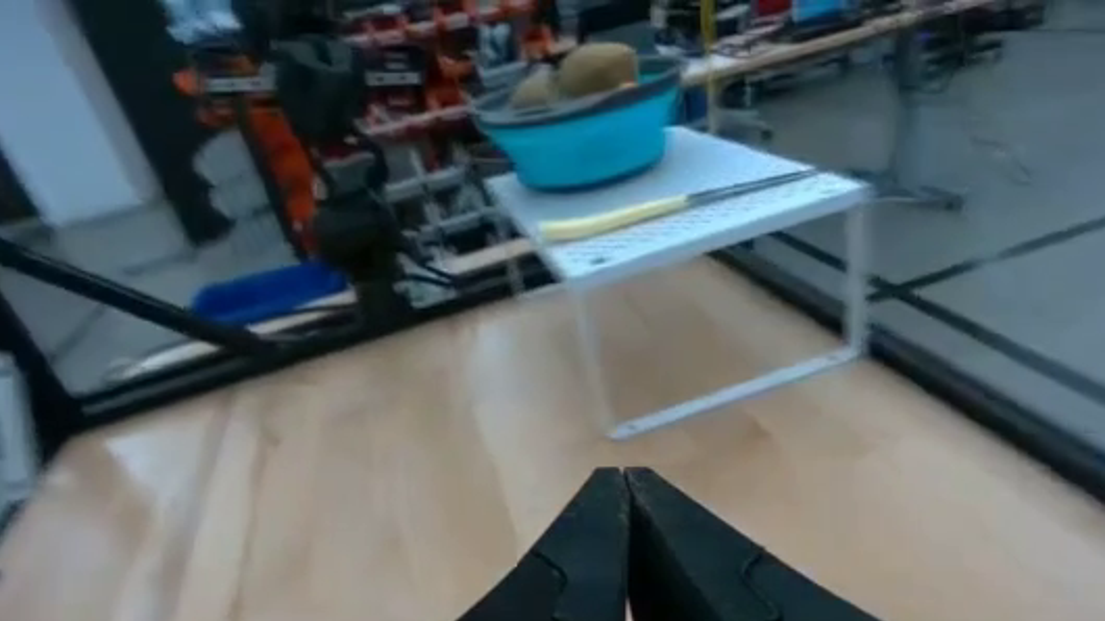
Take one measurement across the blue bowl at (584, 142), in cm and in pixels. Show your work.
Real size: about 14.8 cm
Opposite edges: (502, 149), (674, 108)
Size in the image = sqrt((674 - 502)^2 + (149 - 108)^2) = 177 px
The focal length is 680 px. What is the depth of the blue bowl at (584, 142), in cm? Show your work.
Distance from the camera = focal length * real size / size in the image = 680 * 14.8 / 177 = 56.9 cm
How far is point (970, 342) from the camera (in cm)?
197.3
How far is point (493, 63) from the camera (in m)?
2.200
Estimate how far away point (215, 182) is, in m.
2.556
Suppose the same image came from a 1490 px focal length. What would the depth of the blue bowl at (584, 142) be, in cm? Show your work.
Distance from the camera = focal length * real size / size in the image = 1490 * 14.8 / 177 = 124.6 cm
